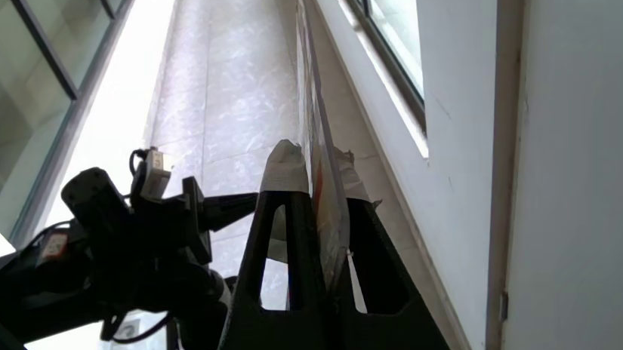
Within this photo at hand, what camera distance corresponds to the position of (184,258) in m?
0.56

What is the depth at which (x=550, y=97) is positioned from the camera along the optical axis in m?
0.70

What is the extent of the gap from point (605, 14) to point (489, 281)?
28.41 inches

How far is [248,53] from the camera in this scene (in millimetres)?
3728

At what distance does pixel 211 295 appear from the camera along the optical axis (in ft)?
1.98

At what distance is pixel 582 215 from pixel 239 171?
7.182 ft

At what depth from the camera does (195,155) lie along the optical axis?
297.7 centimetres

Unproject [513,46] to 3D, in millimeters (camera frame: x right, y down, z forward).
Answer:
(302, -195, 766)

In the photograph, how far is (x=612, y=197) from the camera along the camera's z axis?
616 mm

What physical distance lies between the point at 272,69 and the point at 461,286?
2.40 metres

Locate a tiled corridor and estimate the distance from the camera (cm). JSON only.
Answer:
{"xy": [235, 58], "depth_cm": 374.0}

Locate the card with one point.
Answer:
(310, 88)

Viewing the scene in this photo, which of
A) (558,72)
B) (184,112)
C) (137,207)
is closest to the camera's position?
(137,207)

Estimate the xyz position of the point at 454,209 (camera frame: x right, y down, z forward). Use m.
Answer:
(0.352, 0.086, 1.244)

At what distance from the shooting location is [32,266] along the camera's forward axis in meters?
0.52

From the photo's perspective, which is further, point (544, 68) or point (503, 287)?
point (503, 287)

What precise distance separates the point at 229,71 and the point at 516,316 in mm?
2952

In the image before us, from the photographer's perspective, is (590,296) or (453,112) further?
(453,112)

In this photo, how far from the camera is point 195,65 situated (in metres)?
3.88
